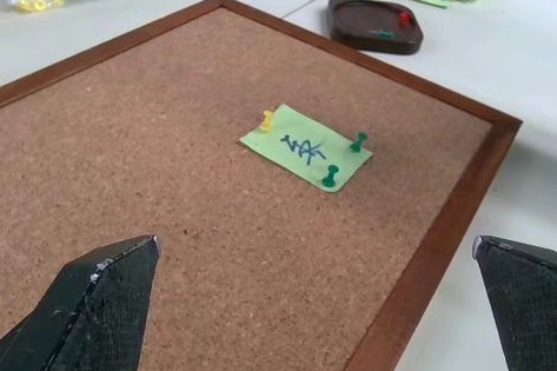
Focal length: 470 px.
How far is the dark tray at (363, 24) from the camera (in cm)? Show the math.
Physical span ≈ 9.5 cm
Edges: (325, 19), (423, 33)
Span in the image = √((423 - 325)² + (33 - 19)²) = 99 px
Distance from the camera = focal length × physical span / span in the image = 470 × 9.5 / 99 = 45.1 cm
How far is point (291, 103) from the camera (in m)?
0.34
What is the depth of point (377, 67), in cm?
38.4
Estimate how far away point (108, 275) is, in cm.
7.8
